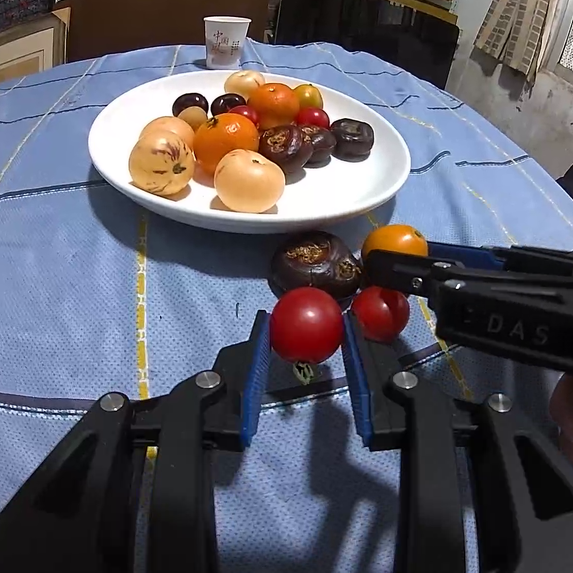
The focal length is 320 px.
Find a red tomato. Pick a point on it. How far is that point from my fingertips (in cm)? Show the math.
Where the fingertips would meet: at (304, 325), depth ≈ 13.1 cm
Red tomato: at (305, 322), depth ≈ 10.9 cm
Ahead = object depth - fingertip depth = 10.9 - 13.1 = -2.2 cm
Right of the fingertips ≈ 0.0 cm
Down from the fingertips ≈ -0.7 cm
Total distance = √(ahead² + right² + down²) = √((-2.2)² + 0.0² + (-0.7)²) = 2.3 cm
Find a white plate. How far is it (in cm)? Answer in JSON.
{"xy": [342, 190], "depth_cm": 23.0}
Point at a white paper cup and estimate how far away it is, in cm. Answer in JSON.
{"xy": [225, 31], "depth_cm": 37.7}
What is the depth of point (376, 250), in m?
0.156
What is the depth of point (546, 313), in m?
0.069
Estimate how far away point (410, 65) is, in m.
1.369
